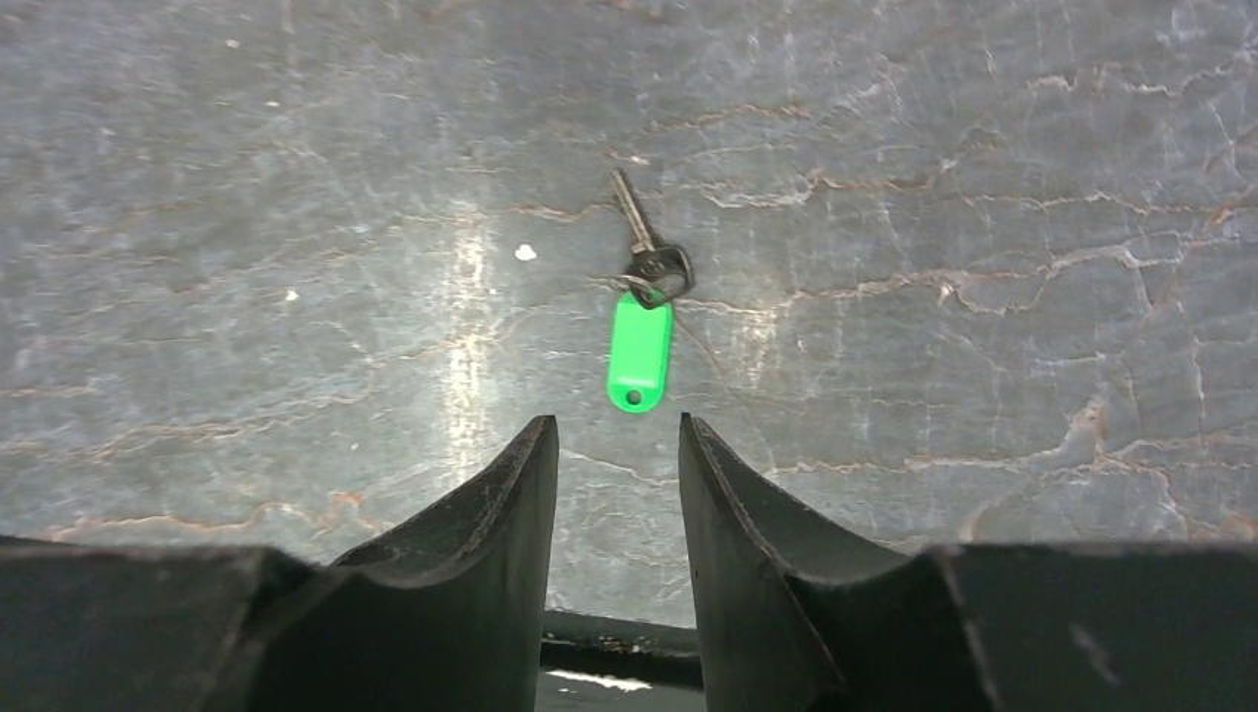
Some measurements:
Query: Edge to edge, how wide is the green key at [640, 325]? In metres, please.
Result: 0.023 m
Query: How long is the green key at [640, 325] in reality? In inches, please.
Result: 1.6 in
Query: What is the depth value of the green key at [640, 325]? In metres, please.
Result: 0.245 m
